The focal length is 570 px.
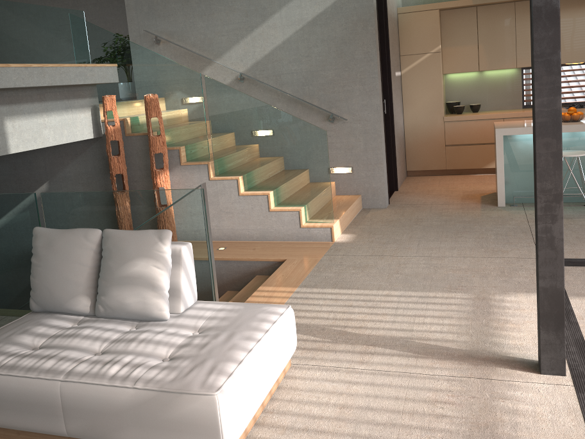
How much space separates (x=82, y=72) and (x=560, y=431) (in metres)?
4.95

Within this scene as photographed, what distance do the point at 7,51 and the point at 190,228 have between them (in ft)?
8.48

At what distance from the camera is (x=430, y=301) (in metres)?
4.10

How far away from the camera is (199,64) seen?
7.21 meters

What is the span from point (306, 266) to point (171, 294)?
1.96 meters

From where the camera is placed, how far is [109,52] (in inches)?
239

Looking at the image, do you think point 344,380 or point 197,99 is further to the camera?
point 197,99

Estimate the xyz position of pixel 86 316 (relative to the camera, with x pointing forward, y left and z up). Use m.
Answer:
(3.38, 1.20, -0.56)

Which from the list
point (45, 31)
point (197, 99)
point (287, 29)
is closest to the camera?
point (45, 31)

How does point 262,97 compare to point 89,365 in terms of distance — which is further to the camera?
point 262,97

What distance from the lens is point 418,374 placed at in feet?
10.4

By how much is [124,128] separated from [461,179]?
4.81 m

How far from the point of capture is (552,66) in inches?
104

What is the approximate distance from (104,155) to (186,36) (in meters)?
1.99

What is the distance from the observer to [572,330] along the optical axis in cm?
348

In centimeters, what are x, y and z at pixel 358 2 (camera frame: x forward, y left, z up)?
(640, -77, 252)

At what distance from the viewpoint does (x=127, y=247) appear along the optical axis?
10.6 feet

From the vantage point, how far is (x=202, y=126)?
5961 millimetres

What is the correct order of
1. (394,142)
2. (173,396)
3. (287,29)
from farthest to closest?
(394,142)
(287,29)
(173,396)

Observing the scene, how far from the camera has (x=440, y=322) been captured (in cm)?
376

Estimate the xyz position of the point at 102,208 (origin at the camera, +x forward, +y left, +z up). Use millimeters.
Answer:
(4027, 1345, 77)

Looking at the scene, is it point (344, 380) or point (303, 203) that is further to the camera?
point (303, 203)

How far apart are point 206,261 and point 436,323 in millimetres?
1565
